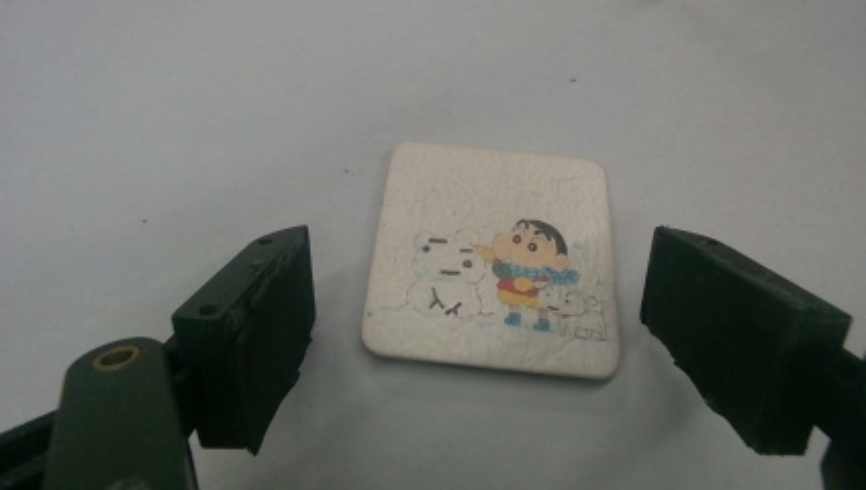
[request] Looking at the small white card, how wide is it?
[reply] I'd say 5.8 cm.
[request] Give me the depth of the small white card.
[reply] Depth: 10.6 cm.
